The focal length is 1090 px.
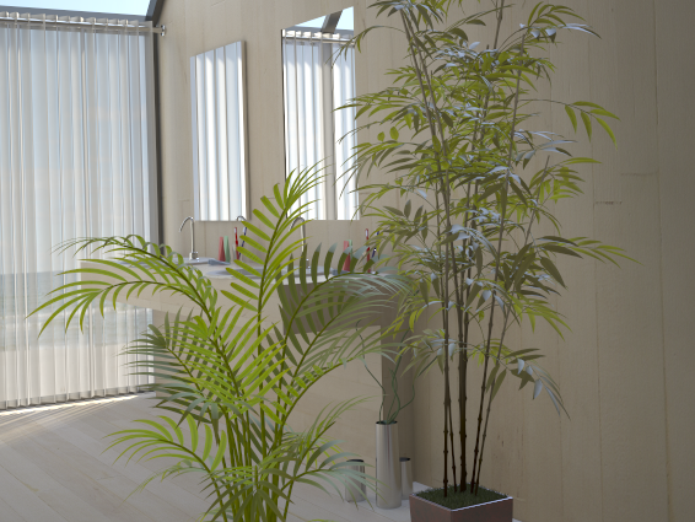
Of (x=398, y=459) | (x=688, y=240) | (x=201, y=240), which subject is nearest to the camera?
(x=688, y=240)

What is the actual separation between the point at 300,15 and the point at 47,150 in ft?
6.07

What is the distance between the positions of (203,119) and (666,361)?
3.31 meters

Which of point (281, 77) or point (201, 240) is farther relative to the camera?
point (201, 240)

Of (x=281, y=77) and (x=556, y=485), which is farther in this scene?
(x=281, y=77)

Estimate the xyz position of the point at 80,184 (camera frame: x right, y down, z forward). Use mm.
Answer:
(-1447, -417, 5977)

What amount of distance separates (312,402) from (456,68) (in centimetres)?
222

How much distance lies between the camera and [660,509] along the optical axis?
303 cm

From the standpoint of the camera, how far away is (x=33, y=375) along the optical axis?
5910 mm

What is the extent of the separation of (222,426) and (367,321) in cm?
155

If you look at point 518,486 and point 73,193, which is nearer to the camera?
point 518,486

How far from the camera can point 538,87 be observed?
337 centimetres

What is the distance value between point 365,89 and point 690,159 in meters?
1.72

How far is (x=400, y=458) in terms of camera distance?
3944 mm

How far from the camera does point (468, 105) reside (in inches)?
112

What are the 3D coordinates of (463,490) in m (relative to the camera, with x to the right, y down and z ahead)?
(0.31, 0.61, 2.94)

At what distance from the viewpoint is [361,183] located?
4352 mm

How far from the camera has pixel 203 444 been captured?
4.92 meters

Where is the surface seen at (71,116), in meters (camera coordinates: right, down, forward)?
(-1.48, -0.78, 5.91)

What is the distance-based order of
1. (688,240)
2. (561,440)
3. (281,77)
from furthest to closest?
(281,77), (561,440), (688,240)

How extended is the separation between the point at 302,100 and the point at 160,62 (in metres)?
1.77

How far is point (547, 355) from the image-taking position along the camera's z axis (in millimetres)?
3418

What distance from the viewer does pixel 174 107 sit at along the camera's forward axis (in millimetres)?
6076
